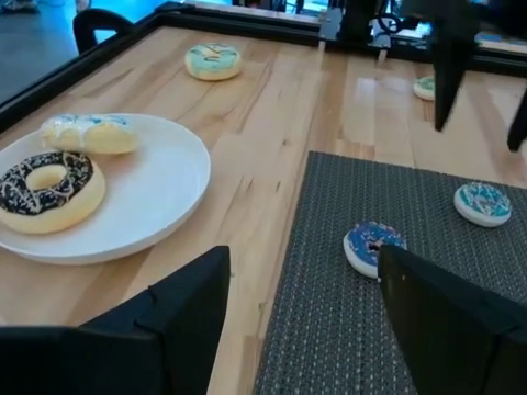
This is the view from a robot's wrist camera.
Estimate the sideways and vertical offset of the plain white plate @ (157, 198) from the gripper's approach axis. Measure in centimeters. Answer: left 11.5, then down 5.0
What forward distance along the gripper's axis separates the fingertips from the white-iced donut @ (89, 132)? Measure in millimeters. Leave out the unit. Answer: 206
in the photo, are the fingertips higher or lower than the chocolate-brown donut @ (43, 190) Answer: Lower.
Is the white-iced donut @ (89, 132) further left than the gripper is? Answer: Yes.
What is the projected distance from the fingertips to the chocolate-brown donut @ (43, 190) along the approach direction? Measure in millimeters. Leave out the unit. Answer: 163
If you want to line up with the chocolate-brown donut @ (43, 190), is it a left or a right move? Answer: left
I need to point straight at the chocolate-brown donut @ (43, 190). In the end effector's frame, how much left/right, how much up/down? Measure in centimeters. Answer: left 19.0, then down 2.9
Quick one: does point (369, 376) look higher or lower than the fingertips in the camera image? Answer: Lower.
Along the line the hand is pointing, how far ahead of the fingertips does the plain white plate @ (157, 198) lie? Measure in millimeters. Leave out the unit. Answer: 203
